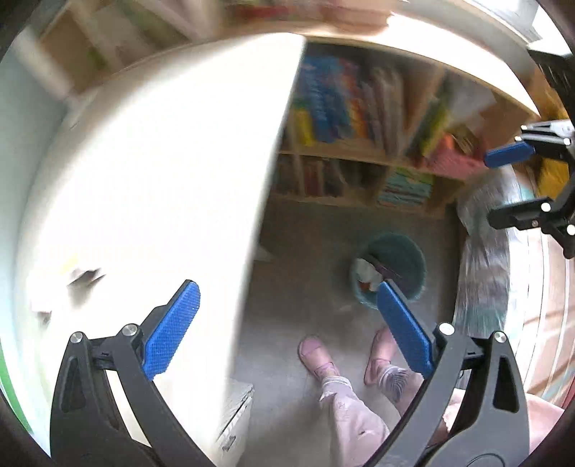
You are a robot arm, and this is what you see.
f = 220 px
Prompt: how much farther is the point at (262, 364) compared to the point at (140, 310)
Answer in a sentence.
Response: I'd say 62.9 cm.

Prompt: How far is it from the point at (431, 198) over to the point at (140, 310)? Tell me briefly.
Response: Looks like 102.1 cm.

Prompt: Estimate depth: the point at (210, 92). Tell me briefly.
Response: Close to 21.4 cm.

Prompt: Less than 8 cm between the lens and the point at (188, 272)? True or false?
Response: False.

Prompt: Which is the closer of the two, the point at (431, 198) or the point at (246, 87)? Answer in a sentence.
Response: The point at (246, 87) is nearer the lens.

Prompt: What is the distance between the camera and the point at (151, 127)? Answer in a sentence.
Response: The camera is 21.2 cm from the point at (151, 127).

